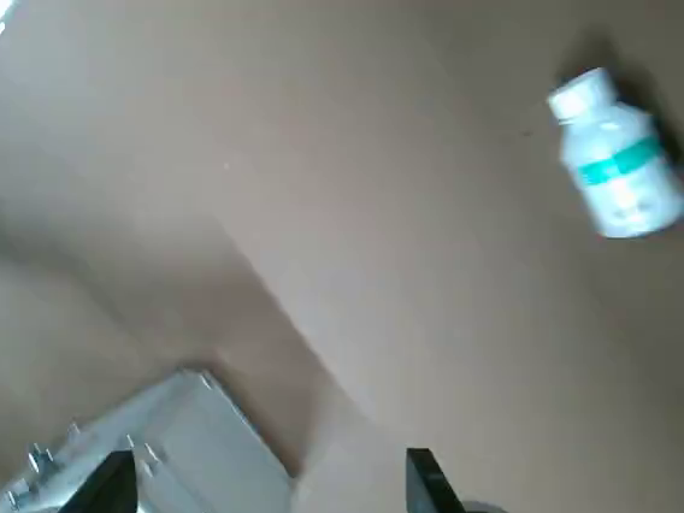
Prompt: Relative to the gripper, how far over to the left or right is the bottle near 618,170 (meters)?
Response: 0.198 right

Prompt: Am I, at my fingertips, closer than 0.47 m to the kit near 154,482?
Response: Yep.

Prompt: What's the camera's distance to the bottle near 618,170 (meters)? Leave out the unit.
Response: 0.277

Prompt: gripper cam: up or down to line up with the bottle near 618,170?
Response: up

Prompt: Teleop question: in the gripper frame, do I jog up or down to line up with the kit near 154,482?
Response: down

